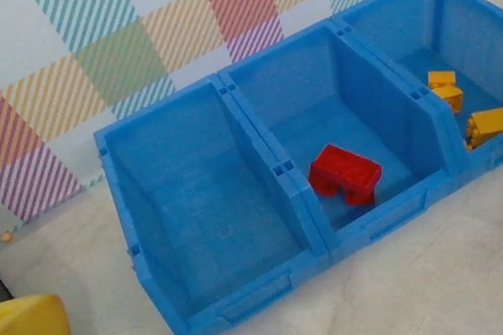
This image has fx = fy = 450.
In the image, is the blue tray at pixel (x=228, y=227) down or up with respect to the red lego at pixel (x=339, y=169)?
Down
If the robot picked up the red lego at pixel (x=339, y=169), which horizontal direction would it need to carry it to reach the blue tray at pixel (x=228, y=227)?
Left
